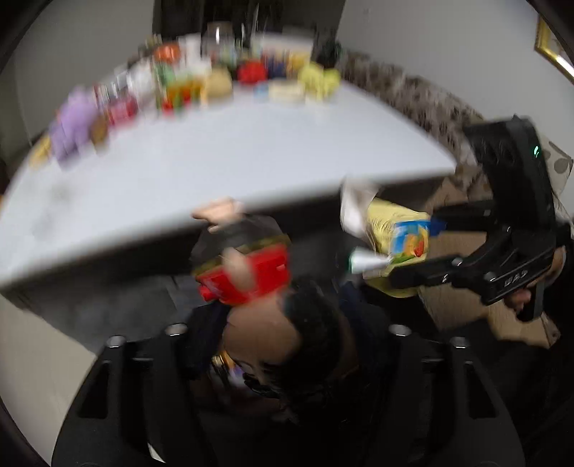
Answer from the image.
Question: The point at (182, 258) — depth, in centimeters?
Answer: Its depth is about 16.8 cm.

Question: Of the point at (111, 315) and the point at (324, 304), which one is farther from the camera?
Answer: The farther one is the point at (111, 315).

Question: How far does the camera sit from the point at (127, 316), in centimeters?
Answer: Somewhere near 21.7 cm.

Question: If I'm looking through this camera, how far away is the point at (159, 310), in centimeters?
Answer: Approximately 23.8 cm.

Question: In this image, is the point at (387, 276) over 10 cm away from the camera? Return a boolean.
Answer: True

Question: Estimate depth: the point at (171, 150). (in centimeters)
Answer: About 19.6 cm from the camera.

